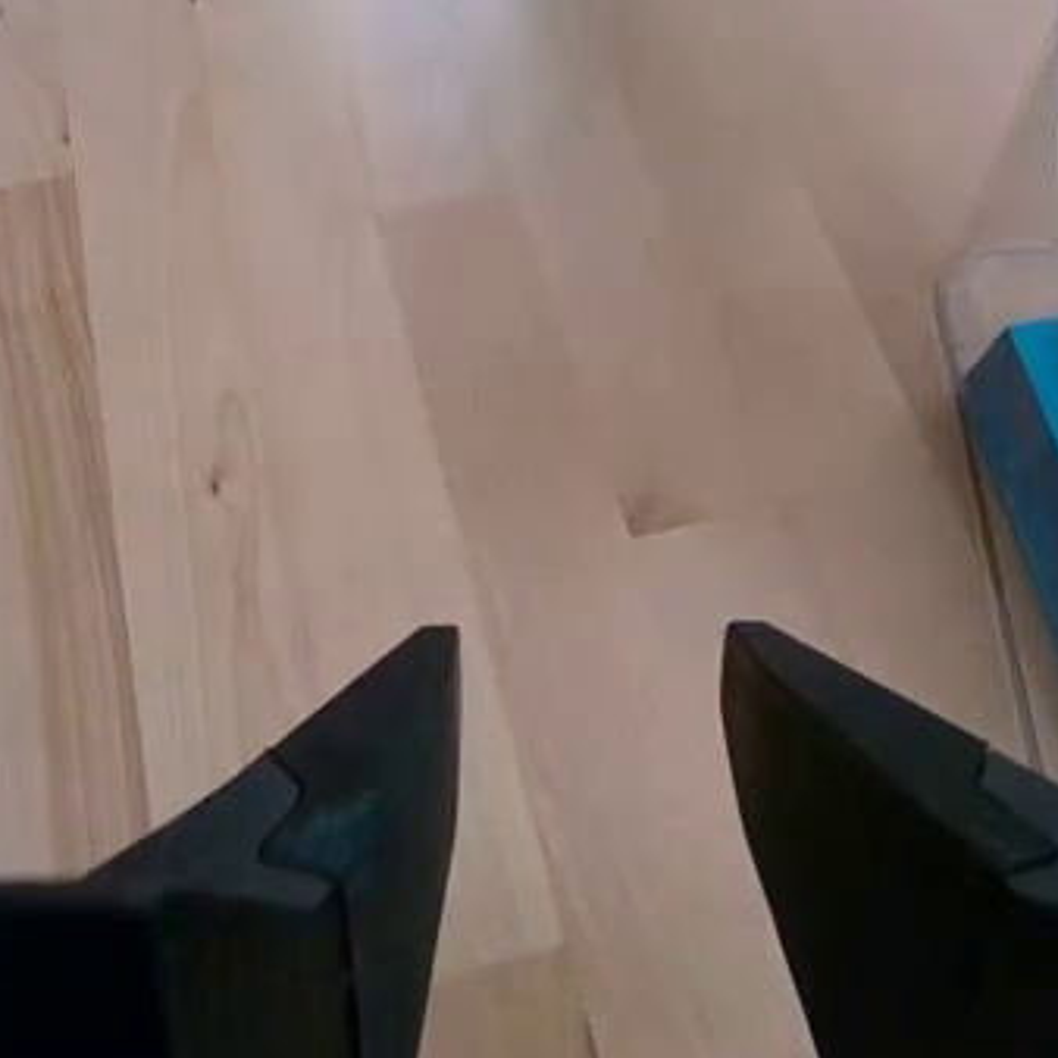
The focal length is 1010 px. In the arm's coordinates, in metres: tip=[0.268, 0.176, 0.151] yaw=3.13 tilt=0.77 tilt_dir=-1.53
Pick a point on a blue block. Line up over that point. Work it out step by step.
Blue block: at (1037, 402)
Spot straight below the gripper: (592, 828)
Error right in the picture ≈ 0.122 m
Error up in the picture ≈ 0.105 m
Picture right, in the arm's axes = (cos(yaw), sin(yaw)) = (cos(3.13), sin(3.13)) = (-1.000, 0.012)
Picture up, in the arm's axes = (-sin(yaw), cos(yaw)) = (-0.012, -1.000)
Move = error right × picture right + error up × picture up = 0.122 × (-1.000, 0.012) + 0.105 × (-0.012, -1.000) = (-0.123, -0.104) m
New position = tip + move = (0.268, 0.176) + (-0.123, -0.104) = (0.145, 0.072) m
Length of the move = √((-0.123)² + (-0.104)²) = 0.161 m
Lined up before moving (within 0.02 m)? 0.161 ≥ 0.02, so no
